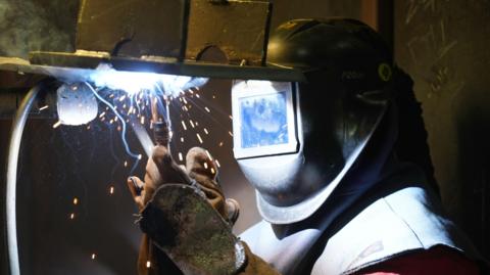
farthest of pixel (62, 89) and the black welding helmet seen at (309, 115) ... The black welding helmet seen at (309, 115).
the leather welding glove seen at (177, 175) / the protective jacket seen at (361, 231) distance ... 1 ft.
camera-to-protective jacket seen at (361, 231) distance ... 5 ft.
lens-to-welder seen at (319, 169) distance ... 5 ft.
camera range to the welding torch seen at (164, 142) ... 5 ft.
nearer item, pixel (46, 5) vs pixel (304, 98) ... Pixel (46, 5).
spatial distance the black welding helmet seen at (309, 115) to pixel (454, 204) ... 1 ft.
